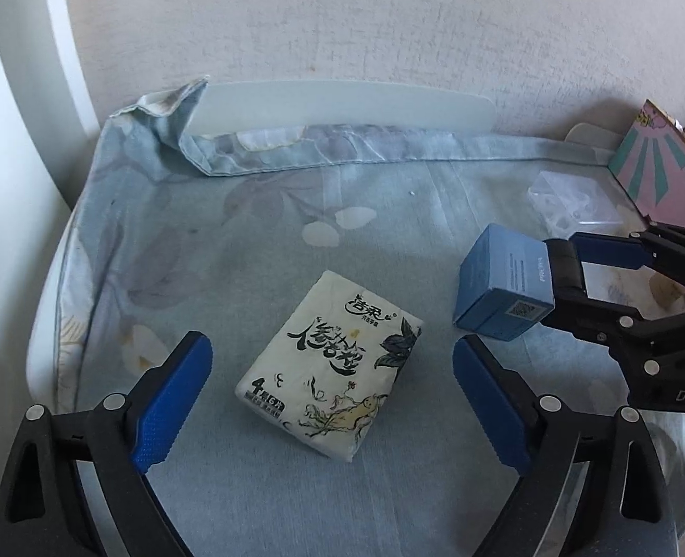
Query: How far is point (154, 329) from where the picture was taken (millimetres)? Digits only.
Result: 123
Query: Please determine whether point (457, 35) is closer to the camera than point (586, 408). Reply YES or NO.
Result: NO.
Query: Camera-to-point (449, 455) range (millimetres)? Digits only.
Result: 109
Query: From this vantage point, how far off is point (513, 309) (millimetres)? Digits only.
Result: 116
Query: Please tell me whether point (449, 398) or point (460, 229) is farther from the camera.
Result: point (460, 229)
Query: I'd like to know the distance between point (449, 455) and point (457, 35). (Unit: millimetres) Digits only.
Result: 236
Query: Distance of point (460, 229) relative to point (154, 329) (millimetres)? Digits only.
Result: 161
